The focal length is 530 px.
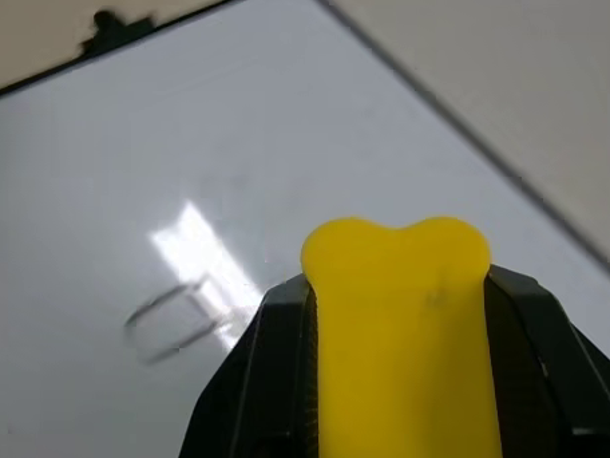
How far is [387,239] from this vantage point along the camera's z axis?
97 mm

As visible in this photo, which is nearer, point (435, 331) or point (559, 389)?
point (559, 389)

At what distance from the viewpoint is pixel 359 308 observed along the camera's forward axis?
0.294ft

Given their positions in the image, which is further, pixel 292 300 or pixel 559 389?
pixel 292 300

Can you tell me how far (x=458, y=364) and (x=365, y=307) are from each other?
18mm

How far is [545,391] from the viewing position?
0.061 m

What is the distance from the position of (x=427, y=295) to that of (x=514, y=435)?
27mm

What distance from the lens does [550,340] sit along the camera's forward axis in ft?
0.220

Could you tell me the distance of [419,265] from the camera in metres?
0.093

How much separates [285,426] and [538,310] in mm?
40

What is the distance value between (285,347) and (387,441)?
0.85 inches

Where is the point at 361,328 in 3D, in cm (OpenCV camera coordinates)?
(1.0, 1.7, 8.8)

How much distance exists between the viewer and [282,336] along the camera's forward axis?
0.244ft

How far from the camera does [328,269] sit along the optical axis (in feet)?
0.309

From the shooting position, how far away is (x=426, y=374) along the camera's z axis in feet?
0.269

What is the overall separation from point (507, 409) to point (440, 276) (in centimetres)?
2.6

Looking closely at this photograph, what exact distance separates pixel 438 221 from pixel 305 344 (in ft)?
0.125

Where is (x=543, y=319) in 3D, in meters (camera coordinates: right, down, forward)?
(0.034, 0.013, 0.072)

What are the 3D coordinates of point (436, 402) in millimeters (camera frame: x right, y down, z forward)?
(20, 27, 79)

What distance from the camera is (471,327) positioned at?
86 millimetres
